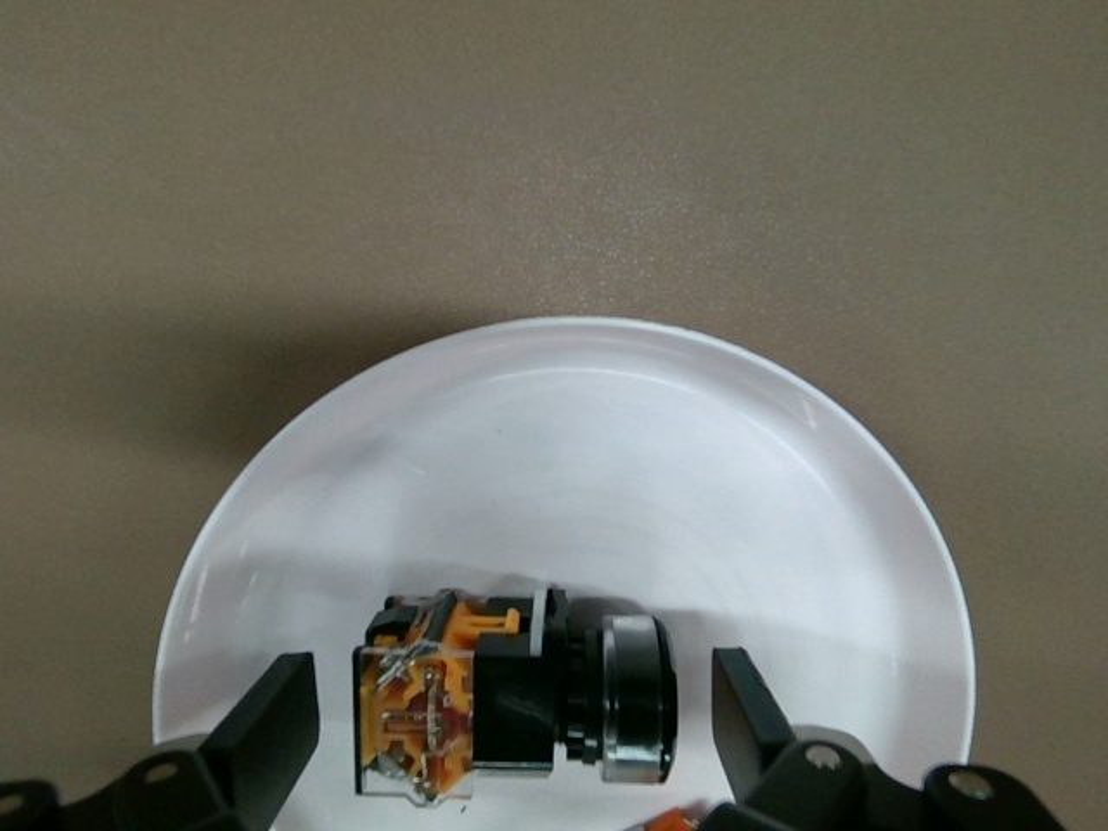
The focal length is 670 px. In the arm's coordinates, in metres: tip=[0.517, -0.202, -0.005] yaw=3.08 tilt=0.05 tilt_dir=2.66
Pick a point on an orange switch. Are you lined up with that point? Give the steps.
Orange switch: pixel (513, 696)
Where the gripper would land: (513, 661)
Error right in the image: about 0.001 m
Error up in the image: about 0.005 m, ignoring height (the point only appears below the landing spot because of the viewpoint)
Image right, in the arm's axes = (cos(yaw), sin(yaw)) = (cos(3.08), sin(3.08)) = (-0.998, 0.062)
Image up, in the arm's axes = (-sin(yaw), cos(yaw)) = (-0.062, -0.998)
Move = error right * image right + error up * image up = 0.001 * (-0.998, 0.062) + 0.005 * (-0.062, -0.998) = (-0.001, -0.005) m
Goal = tip + move = (0.517, -0.202) + (-0.001, -0.005) = (0.516, -0.207) m
Length of the move = sqrt((-0.001)^2 + (-0.005)^2) = 0.005 m
Lined up (within 0.02 m)? 0.005 < 0.02, so yes
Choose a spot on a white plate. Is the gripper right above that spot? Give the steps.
White plate: pixel (572, 449)
Where the gripper would land: (513, 661)
Error right in the image: about 0.015 m
Error up in the image: about 0.053 m
Image right, in the arm's axes = (cos(yaw), sin(yaw)) = (cos(3.08), sin(3.08)) = (-0.998, 0.062)
Image up, in the arm's axes = (-sin(yaw), cos(yaw)) = (-0.062, -0.998)
Move = error right * image right + error up * image up = 0.015 * (-0.998, 0.062) + 0.053 * (-0.062, -0.998) = (-0.018, -0.052) m
Goal = tip + move = (0.517, -0.202) + (-0.018, -0.052) = (0.499, -0.254) m
Length of the move = sqrt((-0.018)^2 + (-0.052)^2) = 0.055 m
Lined up (within 0.02 m)? 0.055 >= 0.02, so no
